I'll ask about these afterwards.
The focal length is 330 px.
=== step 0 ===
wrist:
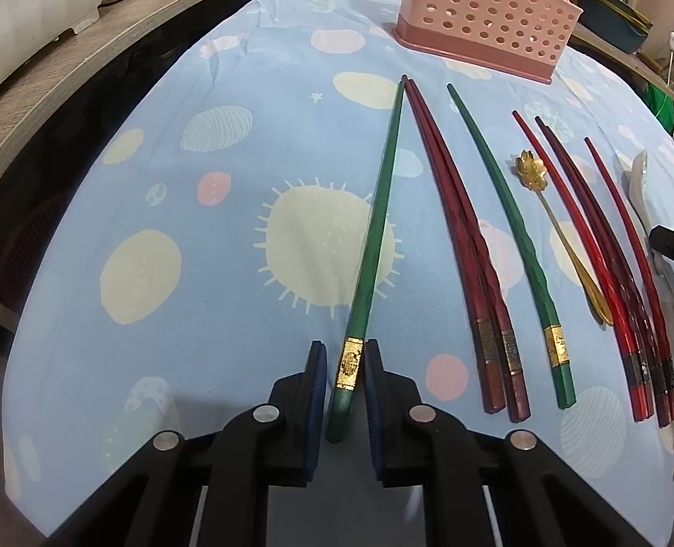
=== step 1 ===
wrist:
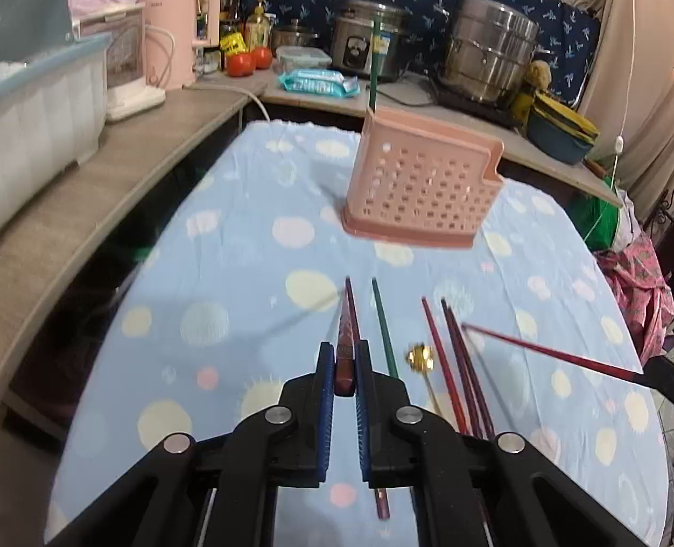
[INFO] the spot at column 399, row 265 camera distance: 38.0cm
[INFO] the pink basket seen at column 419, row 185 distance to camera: 35.5cm
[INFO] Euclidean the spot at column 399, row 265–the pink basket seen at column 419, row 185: 9.6cm
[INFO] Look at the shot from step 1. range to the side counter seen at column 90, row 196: 31.4cm
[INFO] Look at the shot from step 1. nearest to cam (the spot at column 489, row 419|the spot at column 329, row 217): the spot at column 489, row 419
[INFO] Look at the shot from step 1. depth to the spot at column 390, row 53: 84.7cm
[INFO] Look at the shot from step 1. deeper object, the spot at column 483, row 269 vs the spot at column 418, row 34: the spot at column 418, row 34
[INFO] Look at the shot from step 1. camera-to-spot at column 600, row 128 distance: 91.8cm
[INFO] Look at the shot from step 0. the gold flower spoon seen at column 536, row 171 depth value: 17.4cm
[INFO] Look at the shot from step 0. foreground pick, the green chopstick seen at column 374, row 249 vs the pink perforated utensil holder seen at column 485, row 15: the green chopstick
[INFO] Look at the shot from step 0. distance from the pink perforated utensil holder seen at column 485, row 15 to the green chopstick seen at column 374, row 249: 26.6cm
